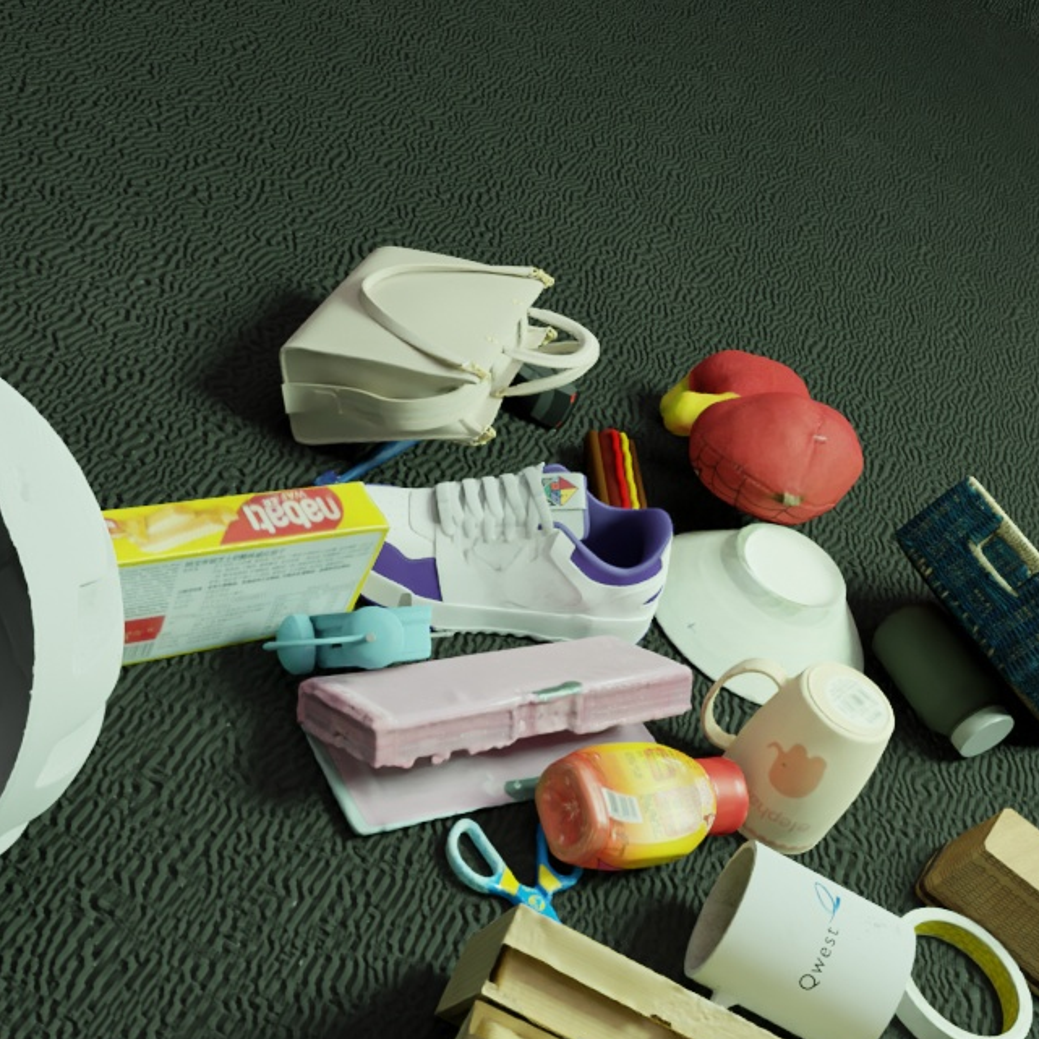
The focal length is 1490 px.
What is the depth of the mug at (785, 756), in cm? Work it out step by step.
Edge pixels: (803, 669), (802, 853)
True size ≈ 11.5 cm
Size in the image = √((803 - 802)² + (853 - 669)²) = 184 px
Distance = focal length · true size / size in the image = 1490 · 11.5 / 184 = 93.1 cm
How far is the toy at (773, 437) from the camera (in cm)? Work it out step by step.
Edge pixels: (686, 374), (836, 505)
True size ≈ 15.4 cm
Size in the image = √((836 - 686)² + (505 - 374)²) = 199 px
Distance = focal length · true size / size in the image = 1490 · 15.4 / 199 = 115.3 cm
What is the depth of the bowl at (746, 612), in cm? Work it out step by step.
Edge pixels: (655, 615), (852, 616)
True size ≈ 14.2 cm
Size in the image = √((852 - 655)² + (616 - 615)²) = 197 px
Distance = focal length · true size / size in the image = 1490 · 14.2 / 197 = 107.4 cm
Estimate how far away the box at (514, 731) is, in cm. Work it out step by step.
Edge pixels: (314, 756), (691, 701)
True size ≈ 22.8 cm
Size in the image = √((691 - 314)² + (756 - 701)²) = 381 px
Distance = focal length · true size / size in the image = 1490 · 22.8 / 381 = 89.2 cm
